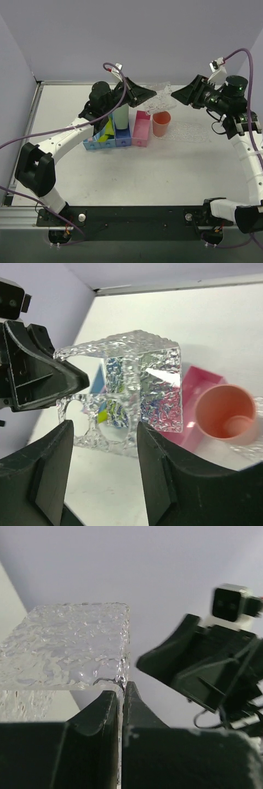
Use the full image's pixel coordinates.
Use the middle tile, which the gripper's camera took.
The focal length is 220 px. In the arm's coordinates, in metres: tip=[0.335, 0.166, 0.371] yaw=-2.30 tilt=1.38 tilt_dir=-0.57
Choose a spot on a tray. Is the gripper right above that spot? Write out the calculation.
Tray: at (127, 382)
Spot straight below the gripper: (231, 476)
Offset right in the image ≈ 0.001 m
Offset up in the image ≈ 0.045 m
Image right, in the arm's axes = (cos(yaw), sin(yaw)) = (cos(-2.30), sin(-2.30)) = (-0.666, -0.746)
Image up, in the arm's axes = (-sin(yaw), cos(yaw)) = (0.746, -0.666)
Move = offset right × image right + offset up × image up = 0.001 × (-0.666, -0.746) + 0.045 × (0.746, -0.666) = (0.033, -0.031) m
Target = tip + move = (0.335, 0.166) + (0.033, -0.031) = (0.368, 0.135) m
Distance to move = √(0.033² + (-0.031)²) = 0.045 m
Lined up (within 0.02 m)? 0.045 ≥ 0.02, so no
